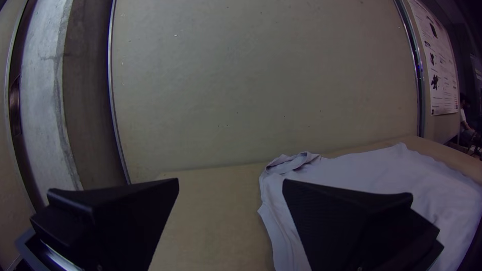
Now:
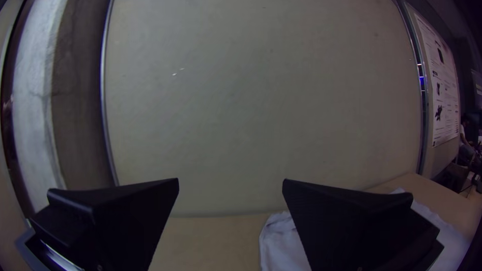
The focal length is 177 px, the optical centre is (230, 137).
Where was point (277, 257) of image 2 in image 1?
[279, 191]
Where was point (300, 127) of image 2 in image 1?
[293, 77]
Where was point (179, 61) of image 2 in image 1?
[180, 25]
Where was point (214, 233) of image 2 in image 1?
[212, 178]
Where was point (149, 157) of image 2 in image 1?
[151, 111]
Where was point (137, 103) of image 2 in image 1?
[141, 62]
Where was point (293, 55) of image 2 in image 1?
[282, 16]
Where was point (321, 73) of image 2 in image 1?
[310, 32]
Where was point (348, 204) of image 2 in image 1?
on the gripper
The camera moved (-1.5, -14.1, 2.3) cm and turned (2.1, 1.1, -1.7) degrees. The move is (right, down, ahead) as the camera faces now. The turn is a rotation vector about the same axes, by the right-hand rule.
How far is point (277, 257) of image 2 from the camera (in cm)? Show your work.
Match in image 1: (279, 191)
Lens distortion: too large to triangulate
Depth ≈ 32.0 cm
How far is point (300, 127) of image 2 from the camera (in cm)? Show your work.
Match in image 1: (293, 77)
Lens distortion: too large to triangulate
Depth ≈ 52.2 cm
